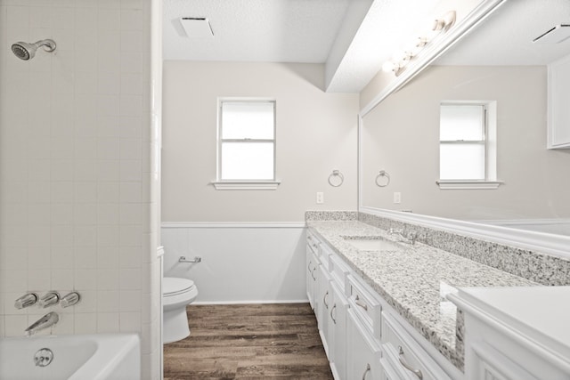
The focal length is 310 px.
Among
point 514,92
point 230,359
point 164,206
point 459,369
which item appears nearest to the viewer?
point 459,369

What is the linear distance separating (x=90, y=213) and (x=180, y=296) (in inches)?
48.4

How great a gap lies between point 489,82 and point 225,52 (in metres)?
2.37

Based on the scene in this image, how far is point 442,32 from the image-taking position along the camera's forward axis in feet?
5.31

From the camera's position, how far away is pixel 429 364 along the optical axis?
0.72 m

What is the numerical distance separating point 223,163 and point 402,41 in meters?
1.96

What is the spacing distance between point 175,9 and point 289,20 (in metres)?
0.85

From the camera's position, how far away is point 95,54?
1.29 m

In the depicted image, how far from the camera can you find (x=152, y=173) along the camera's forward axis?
1.31 meters

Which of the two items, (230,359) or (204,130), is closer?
(230,359)

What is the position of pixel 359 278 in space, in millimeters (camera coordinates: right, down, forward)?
(308, 365, 1288)

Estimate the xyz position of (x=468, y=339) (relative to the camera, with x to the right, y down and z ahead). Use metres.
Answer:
(0.31, 0.25, 0.52)

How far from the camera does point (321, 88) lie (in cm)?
318

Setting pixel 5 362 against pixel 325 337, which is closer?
pixel 5 362

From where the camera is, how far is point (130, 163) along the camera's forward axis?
4.26 feet

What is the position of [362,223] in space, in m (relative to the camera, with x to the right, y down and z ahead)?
(0.74, 0.32, 2.95)

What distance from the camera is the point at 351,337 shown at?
1.39 meters

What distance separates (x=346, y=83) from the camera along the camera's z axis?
2896 millimetres

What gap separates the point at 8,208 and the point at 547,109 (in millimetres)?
2017

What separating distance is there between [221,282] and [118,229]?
199cm

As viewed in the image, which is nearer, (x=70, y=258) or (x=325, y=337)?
(x=70, y=258)

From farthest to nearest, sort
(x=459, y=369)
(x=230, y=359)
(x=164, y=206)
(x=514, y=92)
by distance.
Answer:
(x=164, y=206) > (x=230, y=359) > (x=514, y=92) > (x=459, y=369)

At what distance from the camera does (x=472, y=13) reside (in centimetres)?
136
